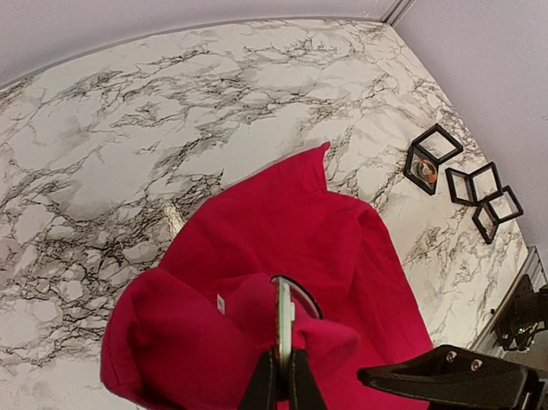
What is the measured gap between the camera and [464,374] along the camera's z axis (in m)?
0.095

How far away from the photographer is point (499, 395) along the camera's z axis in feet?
0.270

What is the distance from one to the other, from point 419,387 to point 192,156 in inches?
13.09

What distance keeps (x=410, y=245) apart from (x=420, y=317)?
10.9 cm

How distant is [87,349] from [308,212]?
0.305 metres

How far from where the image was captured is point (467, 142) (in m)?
0.562

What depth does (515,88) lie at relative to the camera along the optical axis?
1.529 feet

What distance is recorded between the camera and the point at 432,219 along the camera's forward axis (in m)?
0.439

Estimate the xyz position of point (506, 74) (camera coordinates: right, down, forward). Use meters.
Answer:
(0.524, -0.300, 0.473)

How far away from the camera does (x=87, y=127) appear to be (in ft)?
1.052

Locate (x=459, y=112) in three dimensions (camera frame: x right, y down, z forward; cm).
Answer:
(45.8, -23.1, 60.1)

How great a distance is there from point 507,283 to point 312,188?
0.483m

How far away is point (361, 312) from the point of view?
0.336 metres

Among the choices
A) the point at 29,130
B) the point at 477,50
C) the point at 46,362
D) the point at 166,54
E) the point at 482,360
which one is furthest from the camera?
the point at 477,50

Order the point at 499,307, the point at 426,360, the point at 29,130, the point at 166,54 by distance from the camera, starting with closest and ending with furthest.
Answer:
the point at 426,360
the point at 29,130
the point at 166,54
the point at 499,307

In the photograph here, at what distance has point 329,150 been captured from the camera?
0.417 metres

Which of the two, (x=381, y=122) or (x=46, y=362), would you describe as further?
(x=381, y=122)

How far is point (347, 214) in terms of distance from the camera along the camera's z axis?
0.360 metres

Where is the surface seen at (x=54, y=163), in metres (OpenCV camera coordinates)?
(-0.273, -0.052, 0.292)

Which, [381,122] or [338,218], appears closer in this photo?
[338,218]

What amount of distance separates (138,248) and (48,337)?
0.493 feet

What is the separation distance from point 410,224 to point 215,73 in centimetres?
37.7

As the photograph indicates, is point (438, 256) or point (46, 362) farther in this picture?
point (438, 256)
